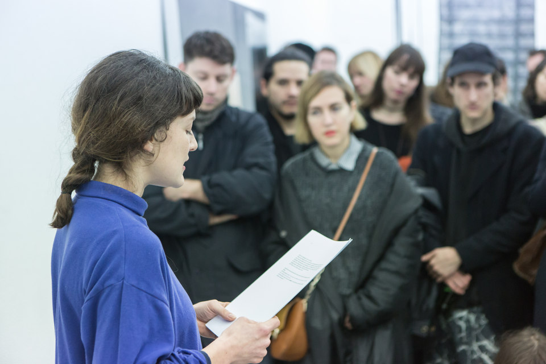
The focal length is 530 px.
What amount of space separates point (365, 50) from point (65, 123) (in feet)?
11.6

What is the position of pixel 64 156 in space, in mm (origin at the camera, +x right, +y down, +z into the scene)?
(-811, -98, 2074)

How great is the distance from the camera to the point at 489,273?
8.75 ft

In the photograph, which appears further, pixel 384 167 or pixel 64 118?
pixel 384 167

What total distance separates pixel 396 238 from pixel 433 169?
67 centimetres

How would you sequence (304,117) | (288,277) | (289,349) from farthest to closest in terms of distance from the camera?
(304,117) > (289,349) > (288,277)

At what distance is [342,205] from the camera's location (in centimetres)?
254

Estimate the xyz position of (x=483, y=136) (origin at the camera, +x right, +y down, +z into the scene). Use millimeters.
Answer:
(1112, -242, 2812)

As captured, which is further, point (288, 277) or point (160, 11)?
point (160, 11)

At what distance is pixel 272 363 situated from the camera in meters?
2.64

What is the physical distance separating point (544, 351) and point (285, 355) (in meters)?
1.16

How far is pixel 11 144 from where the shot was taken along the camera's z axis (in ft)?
6.10

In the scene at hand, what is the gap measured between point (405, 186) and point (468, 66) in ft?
2.73

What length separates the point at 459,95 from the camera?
291 cm

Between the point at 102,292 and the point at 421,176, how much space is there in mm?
2269

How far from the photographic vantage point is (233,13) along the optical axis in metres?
3.79

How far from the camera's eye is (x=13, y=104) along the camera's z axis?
1863 millimetres

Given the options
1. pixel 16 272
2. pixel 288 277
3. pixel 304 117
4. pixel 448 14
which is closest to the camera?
pixel 288 277

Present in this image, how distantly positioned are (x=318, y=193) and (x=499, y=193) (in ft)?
3.02

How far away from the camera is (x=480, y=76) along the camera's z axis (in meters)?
2.88

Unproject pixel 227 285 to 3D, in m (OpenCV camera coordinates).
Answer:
(-0.21, 0.49, 2.49)

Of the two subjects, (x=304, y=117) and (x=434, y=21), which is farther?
(x=434, y=21)

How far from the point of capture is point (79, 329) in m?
1.14
